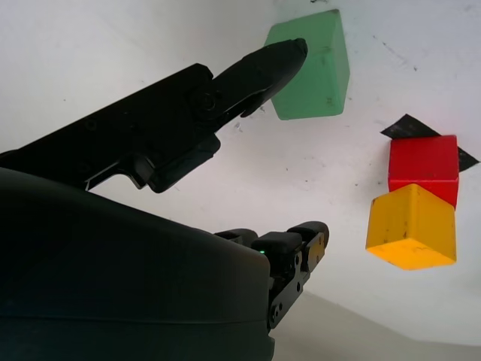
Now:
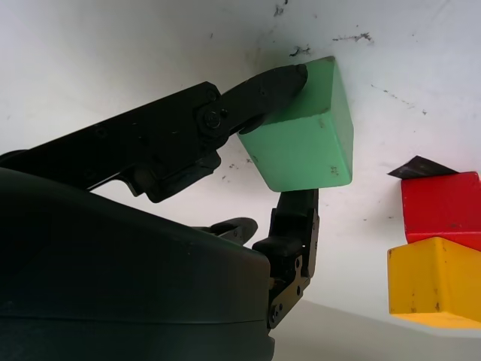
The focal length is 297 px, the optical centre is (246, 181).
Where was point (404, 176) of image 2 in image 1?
[394, 135]
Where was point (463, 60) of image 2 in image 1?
[448, 19]
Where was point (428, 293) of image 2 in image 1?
[399, 227]
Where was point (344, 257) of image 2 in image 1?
[334, 230]
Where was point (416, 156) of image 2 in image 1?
[406, 115]
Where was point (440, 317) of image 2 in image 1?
[406, 246]
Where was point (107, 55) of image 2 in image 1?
out of view
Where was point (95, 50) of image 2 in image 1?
out of view
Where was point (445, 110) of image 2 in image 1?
[431, 68]
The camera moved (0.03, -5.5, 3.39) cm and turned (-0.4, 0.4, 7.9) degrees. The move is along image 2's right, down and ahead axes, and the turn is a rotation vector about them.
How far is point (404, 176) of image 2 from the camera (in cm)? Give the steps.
Match in image 1: (394, 135)
Lens distortion: small
With the camera's turn undone = (394, 135) rotated by (0.4, -0.4, -7.9) degrees = (384, 113)
Parallax in y = 113 - 176 = -63 px
Pixels from centre = 113 - 181 = -68 px
Depth = (focal length · move down - pixels from centre · move ahead) / parallax = (297 · (-5.5) - (-68) · 3.39) / (-63) = (-1633.5 - (-230.52)) / (-63) = -1402.98 / (-63) = 22.3 cm
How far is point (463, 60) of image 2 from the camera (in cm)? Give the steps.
Match in image 1: (448, 19)
Lens distortion: small
With the camera's turn undone = (448, 19) rotated by (0.4, -0.4, -7.9) degrees = (422, -9)
Parallax in y = -9 - 60 = -69 px
Pixels from centre = -9 - 181 = -190 px
Depth = (focal length · move down - pixels from centre · move ahead) / parallax = (297 · (-5.5) - (-190) · 3.39) / (-69) = (-1633.5 - (-644.1)) / (-69) = -989.4 / (-69) = 14.3 cm
